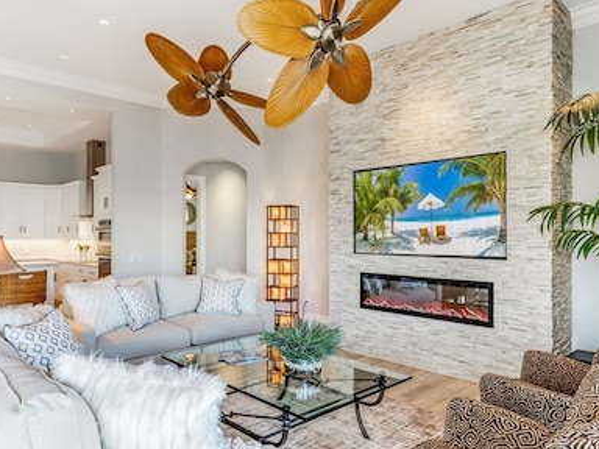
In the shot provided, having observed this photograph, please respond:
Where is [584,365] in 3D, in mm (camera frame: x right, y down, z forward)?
(1533, 768, 2522)

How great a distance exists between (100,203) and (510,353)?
5.84 m

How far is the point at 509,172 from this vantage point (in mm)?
3993

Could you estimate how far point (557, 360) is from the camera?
262 centimetres

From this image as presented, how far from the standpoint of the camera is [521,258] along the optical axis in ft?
12.9

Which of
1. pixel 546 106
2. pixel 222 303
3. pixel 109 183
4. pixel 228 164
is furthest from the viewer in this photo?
pixel 228 164

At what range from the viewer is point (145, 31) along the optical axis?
414cm

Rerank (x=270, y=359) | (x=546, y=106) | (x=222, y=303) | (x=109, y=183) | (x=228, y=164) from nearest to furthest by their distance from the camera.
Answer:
(x=270, y=359)
(x=546, y=106)
(x=222, y=303)
(x=109, y=183)
(x=228, y=164)

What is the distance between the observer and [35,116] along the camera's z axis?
6715 millimetres

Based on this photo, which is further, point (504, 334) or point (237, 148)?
point (237, 148)

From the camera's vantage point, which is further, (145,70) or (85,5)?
(145,70)

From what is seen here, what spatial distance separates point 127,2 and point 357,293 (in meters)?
3.64

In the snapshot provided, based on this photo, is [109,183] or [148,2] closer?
[148,2]

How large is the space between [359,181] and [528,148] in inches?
67.2

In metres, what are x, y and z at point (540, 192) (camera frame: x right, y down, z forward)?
(1.96, -0.26, 3.82)

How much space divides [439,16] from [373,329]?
314 centimetres

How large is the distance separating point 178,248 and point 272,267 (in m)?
1.37

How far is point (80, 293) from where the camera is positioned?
3798 millimetres

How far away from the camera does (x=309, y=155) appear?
6.50m

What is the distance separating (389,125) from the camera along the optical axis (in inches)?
189

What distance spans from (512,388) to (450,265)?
85.9 inches

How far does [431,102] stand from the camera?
4481mm

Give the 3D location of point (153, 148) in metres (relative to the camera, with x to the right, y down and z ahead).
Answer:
(-2.01, -1.03, 5.98)
